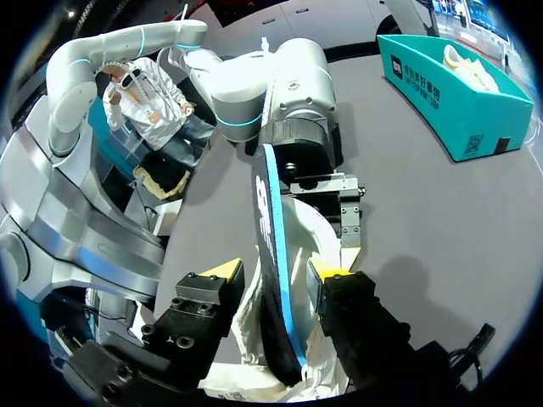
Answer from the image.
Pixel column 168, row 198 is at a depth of 1.47 meters.
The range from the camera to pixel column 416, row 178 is 0.21 meters.
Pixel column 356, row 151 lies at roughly 0.29 meters from the camera.
